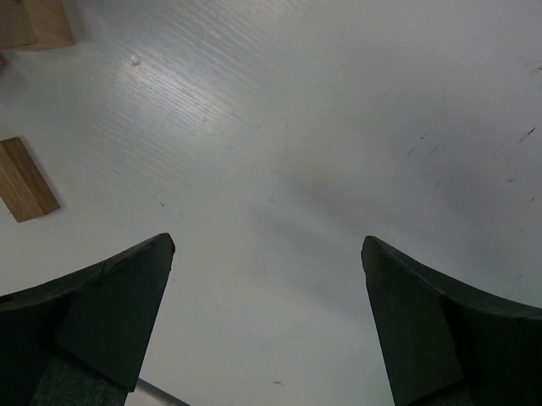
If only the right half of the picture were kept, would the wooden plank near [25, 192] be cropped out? yes
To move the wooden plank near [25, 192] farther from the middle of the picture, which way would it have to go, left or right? left
